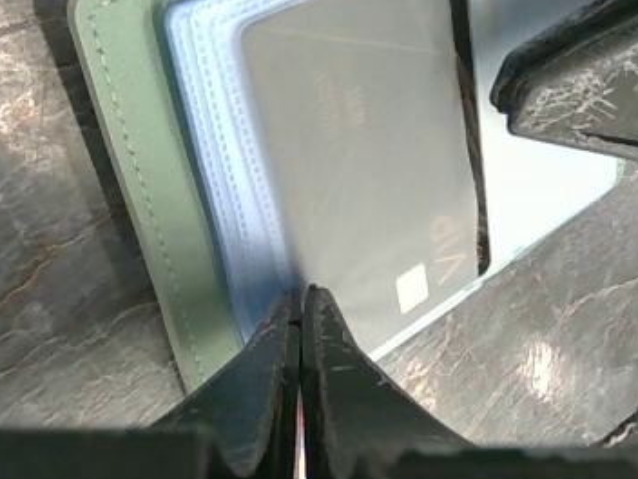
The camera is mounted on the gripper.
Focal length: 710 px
In this picture, how far from the camera is the surface at (504, 37)? Measure in centimeters.
Answer:
17.2
Tell me how far into the scene the surface at (238, 224) sits, measured from the camera. Measure in centimeters.
Answer:
13.7
Is the surface at (341, 298) located more distant from the camera compared to the surface at (60, 9)?
Answer:
Yes
checking depth order, the surface at (60, 347) or the surface at (589, 300) nearer the camera?
Answer:
surface at (60, 347)
Estimate the distance that separates the surface at (60, 9) and the surface at (60, 347). Measure in centimeters.
Answer:
5.8
What's the depth to the surface at (421, 416)? Measure in centimeters.
Answer:
8.4
Estimate how far the surface at (504, 37) lies from the surface at (238, 224) in the physical scene. Measure in centimeters.
Answer:
8.4
